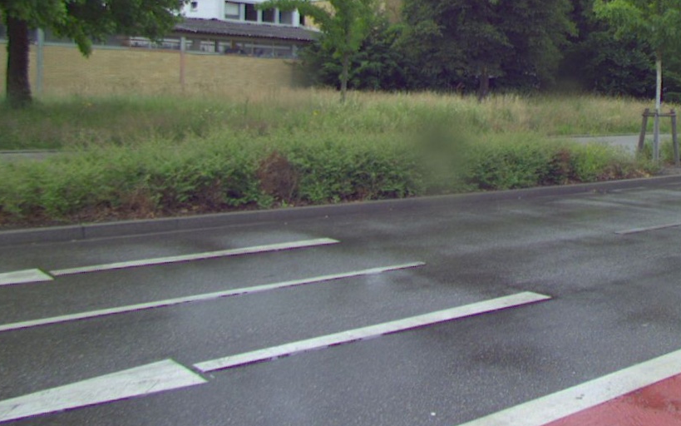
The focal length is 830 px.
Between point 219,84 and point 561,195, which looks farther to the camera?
point 219,84

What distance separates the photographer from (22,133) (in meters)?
15.8

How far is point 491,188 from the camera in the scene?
12.6 meters

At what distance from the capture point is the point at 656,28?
15.8 metres

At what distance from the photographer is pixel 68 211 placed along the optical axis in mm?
9350

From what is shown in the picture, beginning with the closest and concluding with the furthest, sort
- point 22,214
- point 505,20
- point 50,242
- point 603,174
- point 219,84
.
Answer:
1. point 50,242
2. point 22,214
3. point 603,174
4. point 505,20
5. point 219,84

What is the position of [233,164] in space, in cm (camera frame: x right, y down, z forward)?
(-129, -59, 1038)

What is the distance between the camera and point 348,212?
35.4 ft

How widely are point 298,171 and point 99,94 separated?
60.5 ft

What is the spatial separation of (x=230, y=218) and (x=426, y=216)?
2.56 m

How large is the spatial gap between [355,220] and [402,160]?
1116 millimetres

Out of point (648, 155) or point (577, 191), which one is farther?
point (648, 155)

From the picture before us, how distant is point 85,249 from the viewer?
840cm

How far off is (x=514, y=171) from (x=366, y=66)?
2190cm

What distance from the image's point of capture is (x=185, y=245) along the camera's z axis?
1018 centimetres

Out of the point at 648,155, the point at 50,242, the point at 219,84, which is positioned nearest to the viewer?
the point at 50,242

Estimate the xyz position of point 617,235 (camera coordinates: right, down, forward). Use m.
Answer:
(3.07, 0.25, 8.98)

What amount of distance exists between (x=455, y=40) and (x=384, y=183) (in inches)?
700

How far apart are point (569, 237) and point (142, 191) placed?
4841 millimetres

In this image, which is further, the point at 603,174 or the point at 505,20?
the point at 505,20

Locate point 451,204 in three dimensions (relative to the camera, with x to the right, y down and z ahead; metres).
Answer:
(1.59, -0.12, 11.70)

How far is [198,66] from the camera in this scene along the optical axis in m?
32.6

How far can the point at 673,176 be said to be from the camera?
1505cm
